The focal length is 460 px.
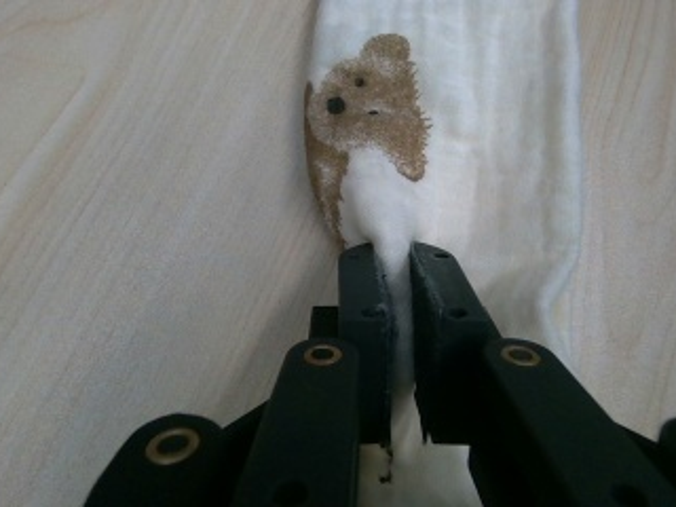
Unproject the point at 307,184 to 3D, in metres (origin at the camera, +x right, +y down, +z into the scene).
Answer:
(-0.008, -0.018, 0.124)

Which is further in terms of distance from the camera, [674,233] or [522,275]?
[674,233]

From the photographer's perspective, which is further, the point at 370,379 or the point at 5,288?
the point at 5,288

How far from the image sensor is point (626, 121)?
0.141 m

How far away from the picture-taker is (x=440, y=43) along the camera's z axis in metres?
0.120

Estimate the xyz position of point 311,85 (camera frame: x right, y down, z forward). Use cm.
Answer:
(-0.7, -4.4, 11.9)

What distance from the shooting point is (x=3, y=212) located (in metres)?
0.116

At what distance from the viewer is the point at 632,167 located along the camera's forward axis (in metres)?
0.136

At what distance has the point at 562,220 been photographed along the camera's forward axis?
4.22 inches

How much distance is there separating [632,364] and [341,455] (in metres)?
0.103

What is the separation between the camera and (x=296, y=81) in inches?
5.28

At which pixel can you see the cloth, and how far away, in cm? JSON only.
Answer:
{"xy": [455, 159], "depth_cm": 10.8}

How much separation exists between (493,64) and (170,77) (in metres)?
0.090

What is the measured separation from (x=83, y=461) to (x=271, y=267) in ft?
0.196

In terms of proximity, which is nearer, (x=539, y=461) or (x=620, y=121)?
(x=539, y=461)

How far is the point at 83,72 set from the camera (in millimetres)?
129

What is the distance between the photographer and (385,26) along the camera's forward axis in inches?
4.92

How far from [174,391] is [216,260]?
0.033 m
